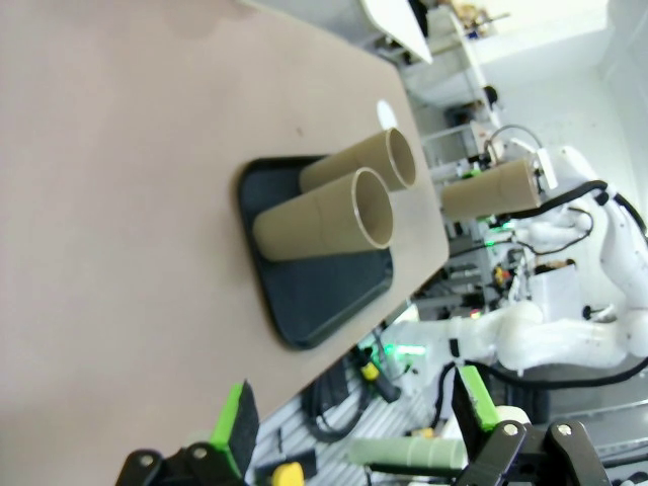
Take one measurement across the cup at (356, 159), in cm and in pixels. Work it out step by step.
Actual span ~ 13.3 cm
Edges: (320, 160), (414, 158)
Span in pixels = sqrt((414 - 320)**2 + (160 - 158)**2) = 94 px
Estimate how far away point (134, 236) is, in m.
0.324
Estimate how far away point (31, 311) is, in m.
0.231
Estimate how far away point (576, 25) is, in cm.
259.2
